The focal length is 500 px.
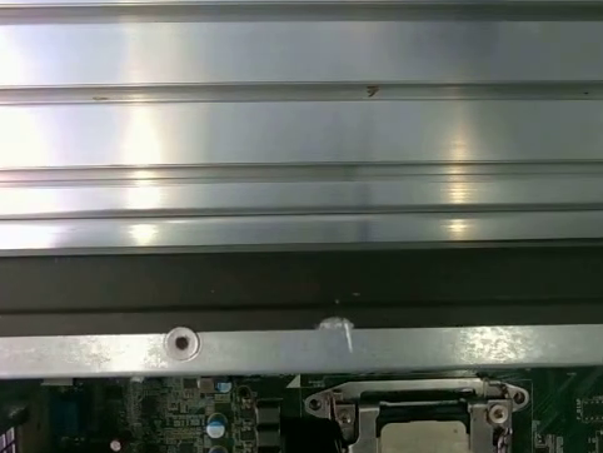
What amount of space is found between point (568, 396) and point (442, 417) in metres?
0.063

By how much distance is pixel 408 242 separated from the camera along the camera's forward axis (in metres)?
0.262

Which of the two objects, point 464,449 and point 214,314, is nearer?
point 214,314

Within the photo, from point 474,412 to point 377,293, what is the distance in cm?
17.9

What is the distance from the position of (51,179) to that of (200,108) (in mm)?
84

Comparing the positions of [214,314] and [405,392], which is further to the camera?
[405,392]

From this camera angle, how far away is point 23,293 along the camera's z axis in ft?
0.235

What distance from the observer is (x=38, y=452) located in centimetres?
19.4

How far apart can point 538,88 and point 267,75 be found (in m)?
0.142

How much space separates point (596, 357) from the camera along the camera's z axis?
0.078m

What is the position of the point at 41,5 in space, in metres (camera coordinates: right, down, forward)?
(-0.129, -0.110, 0.243)

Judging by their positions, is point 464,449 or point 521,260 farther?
point 464,449

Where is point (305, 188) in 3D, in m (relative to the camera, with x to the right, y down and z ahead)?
(0.002, -0.020, 0.259)

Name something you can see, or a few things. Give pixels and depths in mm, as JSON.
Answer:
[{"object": "case wall", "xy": [257, 348], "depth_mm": 74}]

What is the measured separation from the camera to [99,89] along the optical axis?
9.74 inches

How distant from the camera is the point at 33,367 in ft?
0.236

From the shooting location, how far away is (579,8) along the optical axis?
0.873ft

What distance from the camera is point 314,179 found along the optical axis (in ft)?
0.851
